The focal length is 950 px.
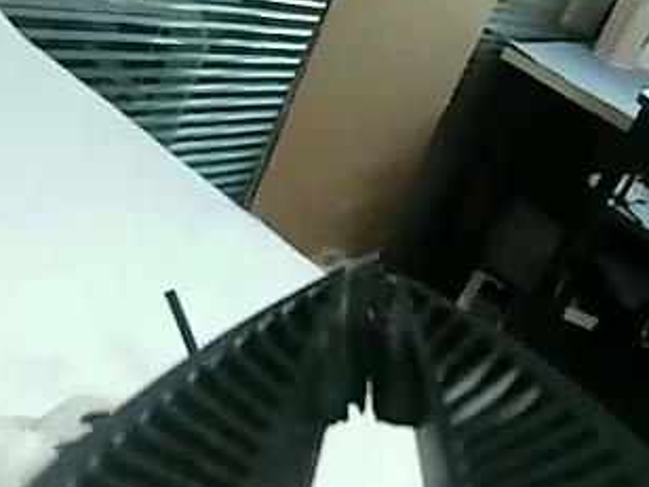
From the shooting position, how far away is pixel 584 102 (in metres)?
1.759

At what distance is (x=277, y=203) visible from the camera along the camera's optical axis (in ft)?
4.849

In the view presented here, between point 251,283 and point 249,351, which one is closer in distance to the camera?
point 249,351

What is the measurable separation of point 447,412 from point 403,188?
5.022 ft

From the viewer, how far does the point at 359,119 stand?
1.480 m

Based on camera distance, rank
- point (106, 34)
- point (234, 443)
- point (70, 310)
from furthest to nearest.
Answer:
point (106, 34)
point (70, 310)
point (234, 443)

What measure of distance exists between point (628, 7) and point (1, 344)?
198.1cm

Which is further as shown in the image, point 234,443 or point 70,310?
point 70,310

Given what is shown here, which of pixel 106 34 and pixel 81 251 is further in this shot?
pixel 106 34

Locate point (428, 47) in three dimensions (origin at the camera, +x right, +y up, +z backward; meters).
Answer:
(0.163, 0.308, -1.470)

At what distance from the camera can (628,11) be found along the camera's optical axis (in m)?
2.144

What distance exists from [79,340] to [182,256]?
0.109 m

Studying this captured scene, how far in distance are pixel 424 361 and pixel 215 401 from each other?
0.023 m

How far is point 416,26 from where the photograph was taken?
4.695 feet

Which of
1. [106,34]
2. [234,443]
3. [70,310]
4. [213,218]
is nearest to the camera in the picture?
[234,443]

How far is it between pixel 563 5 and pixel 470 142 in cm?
39.1

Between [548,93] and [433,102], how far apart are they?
450 mm

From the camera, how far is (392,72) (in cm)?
145.9

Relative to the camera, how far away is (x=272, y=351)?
0.112 meters

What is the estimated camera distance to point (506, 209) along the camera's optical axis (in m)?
1.995

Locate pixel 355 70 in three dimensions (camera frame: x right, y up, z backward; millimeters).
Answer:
(45, 260, -1417)

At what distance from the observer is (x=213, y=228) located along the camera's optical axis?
2.042 ft

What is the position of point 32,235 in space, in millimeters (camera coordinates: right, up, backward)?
(-158, 6, -539)
